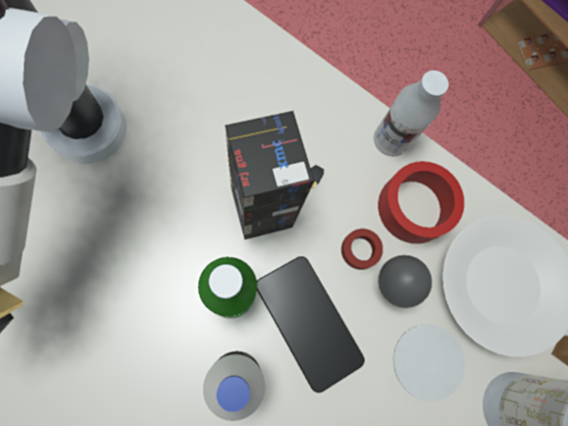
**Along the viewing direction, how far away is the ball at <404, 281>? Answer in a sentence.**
The z-distance from the camera to the ball at <404, 281> is 55.0 centimeters.

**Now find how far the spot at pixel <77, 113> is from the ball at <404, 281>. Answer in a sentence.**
Between the ball at <404, 281> and the spot at pixel <77, 113>, the distance is 42.8 centimeters.

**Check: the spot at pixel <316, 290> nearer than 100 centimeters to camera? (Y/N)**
Y

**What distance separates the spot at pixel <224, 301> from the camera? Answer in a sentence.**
The image puts the spot at pixel <224, 301> at a depth of 45.3 centimeters.

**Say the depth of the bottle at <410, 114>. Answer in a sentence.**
In camera coordinates, the bottle at <410, 114> has a depth of 54.5 centimeters.

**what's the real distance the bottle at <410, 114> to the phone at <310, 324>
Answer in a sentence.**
The bottle at <410, 114> and the phone at <310, 324> are 28.5 centimeters apart.

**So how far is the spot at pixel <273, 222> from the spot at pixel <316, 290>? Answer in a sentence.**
A straight line from the spot at pixel <273, 222> to the spot at pixel <316, 290> would be 11.3 centimeters long.

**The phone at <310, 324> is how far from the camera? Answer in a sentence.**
The distance between the lens and the phone at <310, 324> is 58.4 centimeters.

